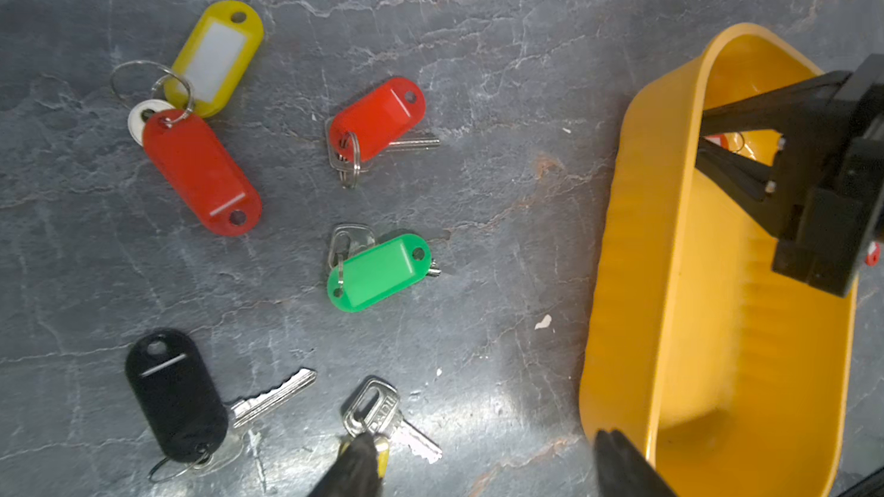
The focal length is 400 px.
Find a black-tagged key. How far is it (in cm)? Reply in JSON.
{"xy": [187, 415], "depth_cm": 15.1}
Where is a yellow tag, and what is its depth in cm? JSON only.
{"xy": [214, 58], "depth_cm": 15.4}
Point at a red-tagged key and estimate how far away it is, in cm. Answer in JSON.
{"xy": [187, 152], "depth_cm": 14.8}
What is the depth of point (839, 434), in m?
0.237
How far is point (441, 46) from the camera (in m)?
0.202
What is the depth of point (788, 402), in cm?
25.9
